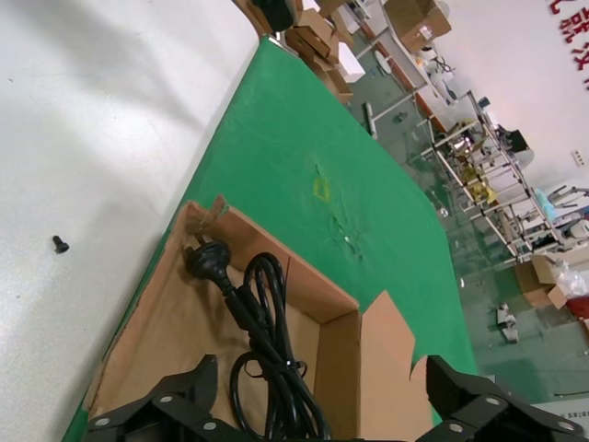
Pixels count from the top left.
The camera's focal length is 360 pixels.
[request] Relative to the surface at <483, 370>, how far back does the surface at <571, 305> sit? Round it.
[reply] 2.6 m.
[request] Of the surface at <156, 153> and the surface at <45, 214>, which has the smaller depth?
[reply] The surface at <45, 214>.
[request] Which has the larger depth value, the surface at <362, 106> or the surface at <570, 199>?
[reply] The surface at <570, 199>.
[request] How far off is the surface at <573, 307> from whoever took this picture? Round it.
[reply] 5.3 m.
[request] Distance of the surface at <573, 307> relative to the surface at <483, 370>? Round it.
[reply] 3.8 m.
